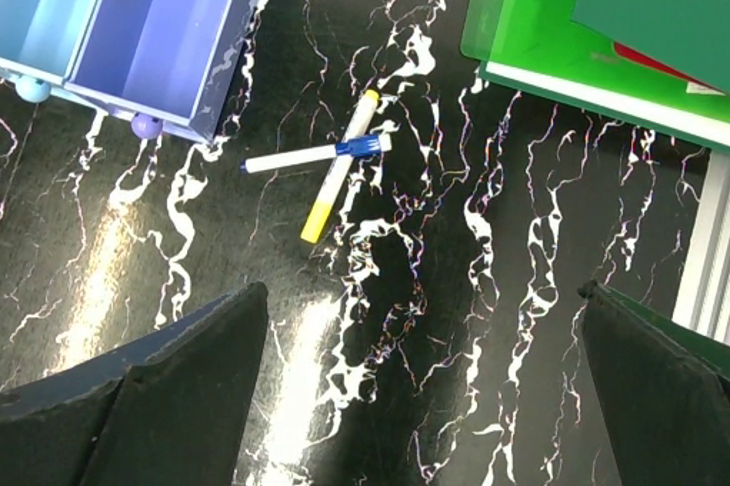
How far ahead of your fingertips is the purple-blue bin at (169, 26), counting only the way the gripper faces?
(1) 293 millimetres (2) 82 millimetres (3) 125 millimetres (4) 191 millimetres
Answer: 1
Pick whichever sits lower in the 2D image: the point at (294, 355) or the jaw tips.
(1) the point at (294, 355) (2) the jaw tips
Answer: 1
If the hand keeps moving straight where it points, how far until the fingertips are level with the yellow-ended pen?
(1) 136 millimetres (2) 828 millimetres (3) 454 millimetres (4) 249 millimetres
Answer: 4
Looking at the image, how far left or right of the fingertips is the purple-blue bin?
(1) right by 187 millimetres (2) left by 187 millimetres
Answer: 2
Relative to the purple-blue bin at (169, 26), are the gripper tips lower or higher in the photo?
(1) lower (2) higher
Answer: 1
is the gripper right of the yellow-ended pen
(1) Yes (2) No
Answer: 1
